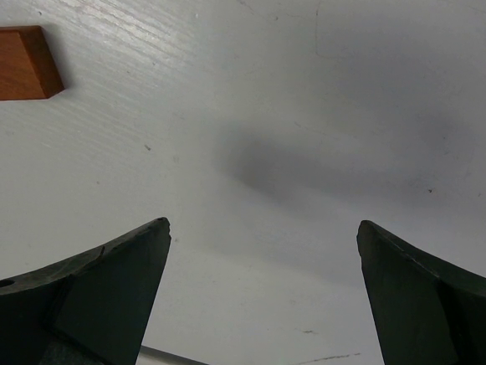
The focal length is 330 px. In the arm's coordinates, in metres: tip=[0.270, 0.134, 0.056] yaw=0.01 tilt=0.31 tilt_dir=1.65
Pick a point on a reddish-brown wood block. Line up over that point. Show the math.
Reddish-brown wood block: pixel (28, 72)
Where the gripper would land: (267, 173)
Offset right in the image ≈ -0.105 m
Offset up in the image ≈ 0.061 m
Image right, in the arm's axes = (cos(yaw), sin(yaw)) = (cos(0.01), sin(0.01)) = (1.000, 0.010)
Image up, in the arm's axes = (-sin(yaw), cos(yaw)) = (-0.010, 1.000)
Move = offset right × image right + offset up × image up = -0.105 × (1.000, 0.010) + 0.061 × (-0.010, 1.000) = (-0.106, 0.060) m
Goal = tip + move = (0.270, 0.134) + (-0.106, 0.060) = (0.164, 0.194) m
Length of the move = √((-0.106)² + 0.060²) = 0.122 m
Lined up before the move (within 0.02 m)? 0.122 ≥ 0.02, so no
